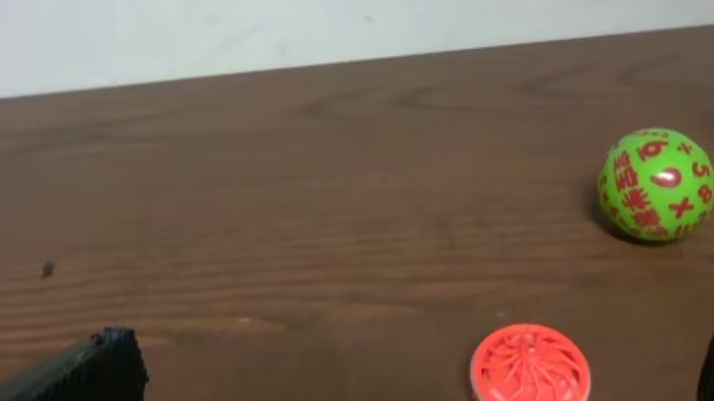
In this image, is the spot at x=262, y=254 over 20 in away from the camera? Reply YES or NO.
NO
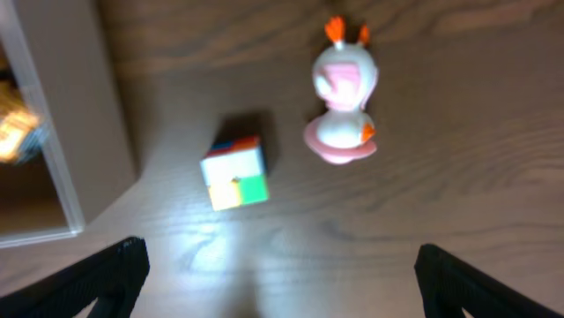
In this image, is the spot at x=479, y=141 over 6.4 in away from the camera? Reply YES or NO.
YES
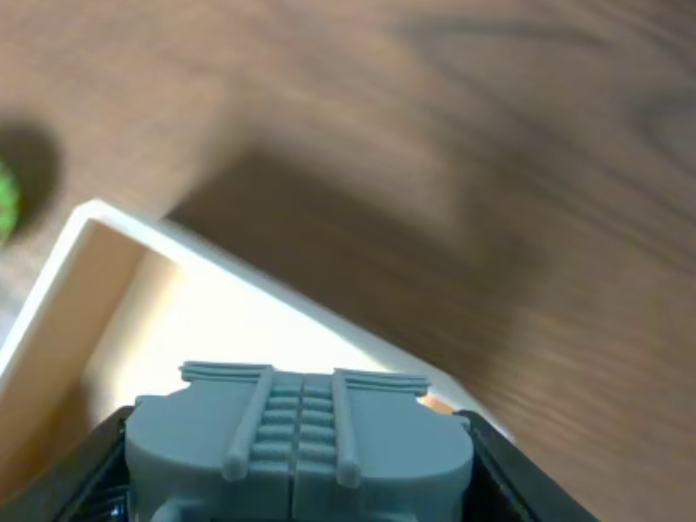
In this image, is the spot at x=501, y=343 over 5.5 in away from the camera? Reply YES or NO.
YES
